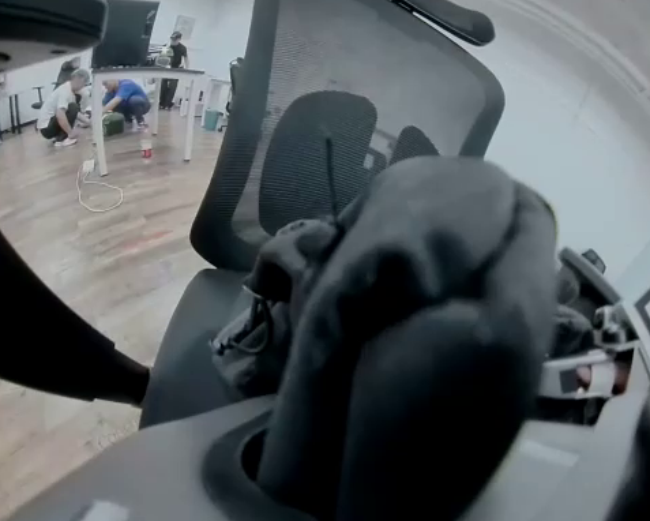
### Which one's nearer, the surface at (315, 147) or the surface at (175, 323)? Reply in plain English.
Depth-wise, of the surface at (315, 147) and the surface at (175, 323), the nearer is the surface at (175, 323).

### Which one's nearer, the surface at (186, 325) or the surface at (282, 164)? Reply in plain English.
Depth-wise, of the surface at (186, 325) and the surface at (282, 164), the nearer is the surface at (186, 325).

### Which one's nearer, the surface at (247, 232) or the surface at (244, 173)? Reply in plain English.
Depth-wise, of the surface at (247, 232) and the surface at (244, 173), the nearer is the surface at (244, 173).

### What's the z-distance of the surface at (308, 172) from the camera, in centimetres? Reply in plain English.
Along the camera's viewing axis, the surface at (308, 172) is 28.0cm out.

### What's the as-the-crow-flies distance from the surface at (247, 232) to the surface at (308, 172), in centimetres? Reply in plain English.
As the crow flies, the surface at (247, 232) to the surface at (308, 172) is 12.2cm.

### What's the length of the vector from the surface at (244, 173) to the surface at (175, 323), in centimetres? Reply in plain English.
Straight-line distance, the surface at (244, 173) to the surface at (175, 323): 20.7cm.

